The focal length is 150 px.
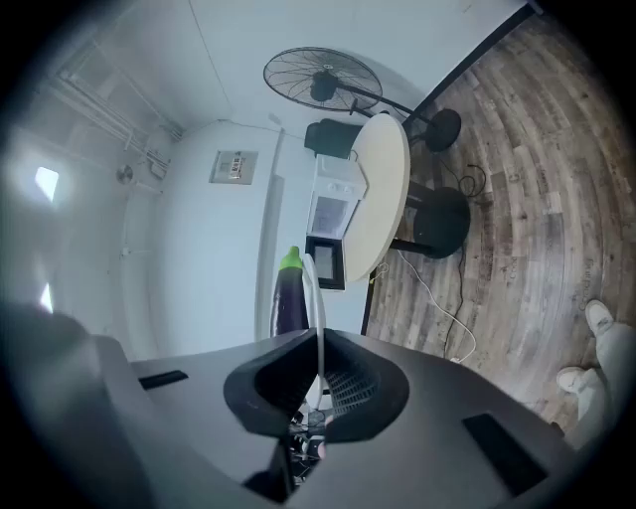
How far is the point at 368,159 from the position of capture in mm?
687

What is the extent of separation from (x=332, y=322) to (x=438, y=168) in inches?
79.78

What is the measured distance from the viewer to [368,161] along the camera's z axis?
2.260ft

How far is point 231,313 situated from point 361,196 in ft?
5.853

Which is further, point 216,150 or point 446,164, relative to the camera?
point 216,150

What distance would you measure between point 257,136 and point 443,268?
2.407 m

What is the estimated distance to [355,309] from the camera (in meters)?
1.909

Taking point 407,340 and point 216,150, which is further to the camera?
point 216,150

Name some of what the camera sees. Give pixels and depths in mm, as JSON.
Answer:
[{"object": "eggplant", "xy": [289, 296], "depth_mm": 142}]

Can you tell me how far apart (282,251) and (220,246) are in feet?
2.374

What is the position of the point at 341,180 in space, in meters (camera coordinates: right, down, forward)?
(0.093, -0.339, 0.627)

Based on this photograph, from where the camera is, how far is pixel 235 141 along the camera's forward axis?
1.470 meters

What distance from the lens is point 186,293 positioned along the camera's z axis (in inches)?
56.66

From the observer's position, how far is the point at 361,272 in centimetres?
67.1

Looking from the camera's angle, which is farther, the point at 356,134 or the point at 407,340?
the point at 356,134

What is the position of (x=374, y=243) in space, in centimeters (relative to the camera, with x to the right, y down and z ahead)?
(21.4, -5.2, 57.8)

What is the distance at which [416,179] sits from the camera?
4.057 feet

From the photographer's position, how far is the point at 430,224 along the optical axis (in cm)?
104.5
